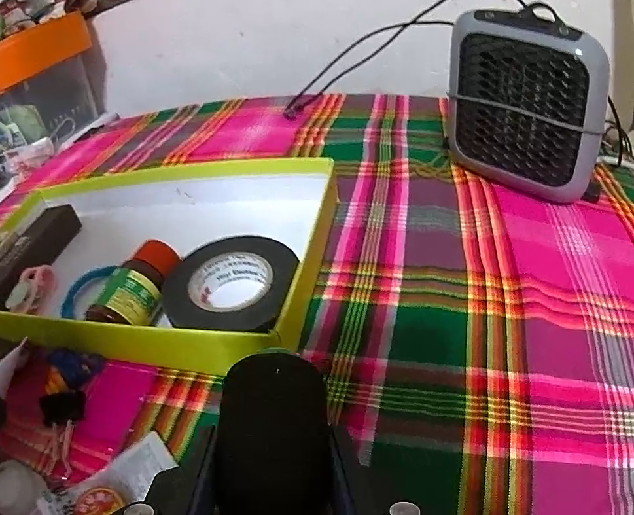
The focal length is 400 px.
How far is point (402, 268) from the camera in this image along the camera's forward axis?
0.735 ft

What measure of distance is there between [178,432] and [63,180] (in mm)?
404

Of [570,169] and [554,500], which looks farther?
[570,169]

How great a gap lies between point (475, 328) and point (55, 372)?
217mm

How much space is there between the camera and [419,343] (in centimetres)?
18.3

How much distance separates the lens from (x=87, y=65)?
1.984 ft

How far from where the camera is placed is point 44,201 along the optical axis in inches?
12.65

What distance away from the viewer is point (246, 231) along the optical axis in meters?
0.264

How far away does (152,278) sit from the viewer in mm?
196

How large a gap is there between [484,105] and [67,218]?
33.0cm

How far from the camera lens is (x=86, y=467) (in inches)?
5.59

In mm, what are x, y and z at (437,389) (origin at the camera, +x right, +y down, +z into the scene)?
(53, 55, 163)

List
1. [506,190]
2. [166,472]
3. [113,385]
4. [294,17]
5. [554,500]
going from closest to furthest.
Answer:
[166,472]
[554,500]
[113,385]
[506,190]
[294,17]

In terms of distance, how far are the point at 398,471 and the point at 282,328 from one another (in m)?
0.072

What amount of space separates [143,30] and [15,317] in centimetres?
59.7

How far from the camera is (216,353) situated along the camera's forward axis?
0.537 feet

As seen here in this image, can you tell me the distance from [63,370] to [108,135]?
0.462 metres

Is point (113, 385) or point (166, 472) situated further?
point (113, 385)

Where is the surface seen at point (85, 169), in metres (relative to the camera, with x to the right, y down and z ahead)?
(-0.278, -0.120, 0.431)

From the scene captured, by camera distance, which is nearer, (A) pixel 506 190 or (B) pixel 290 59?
(A) pixel 506 190

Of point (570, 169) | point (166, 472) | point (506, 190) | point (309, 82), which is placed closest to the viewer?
point (166, 472)

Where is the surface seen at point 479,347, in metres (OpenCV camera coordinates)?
(0.078, 0.040, 0.178)

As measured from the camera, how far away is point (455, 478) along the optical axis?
0.428ft
